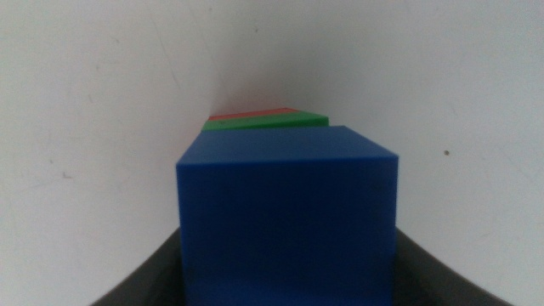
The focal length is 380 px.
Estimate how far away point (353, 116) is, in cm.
24.9
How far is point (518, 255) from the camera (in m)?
0.27
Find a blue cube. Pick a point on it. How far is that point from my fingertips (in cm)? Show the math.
Where the fingertips would meet: at (288, 247), depth ≈ 11.9 cm
Blue cube: at (287, 189), depth ≈ 9.5 cm
Ahead = object depth - fingertip depth = 9.5 - 11.9 = -2.4 cm
Right of the fingertips ≈ -0.1 cm
Down from the fingertips ≈ -2.0 cm
Straight-line distance = √(ahead² + right² + down²) = √((-2.4)² + (-0.1)² + (-2.0)²) = 3.1 cm
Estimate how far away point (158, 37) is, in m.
0.23
